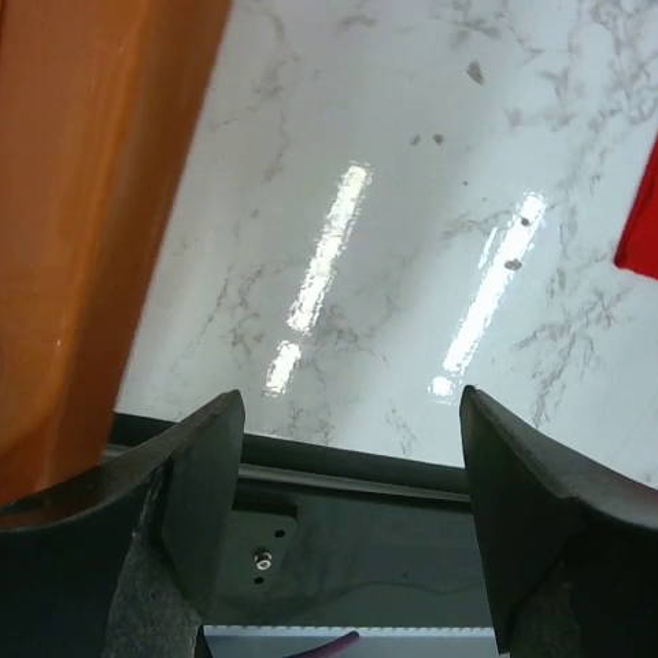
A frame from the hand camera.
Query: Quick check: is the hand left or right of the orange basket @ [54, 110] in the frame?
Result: Right.
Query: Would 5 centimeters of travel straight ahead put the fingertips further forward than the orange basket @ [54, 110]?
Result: Nope.
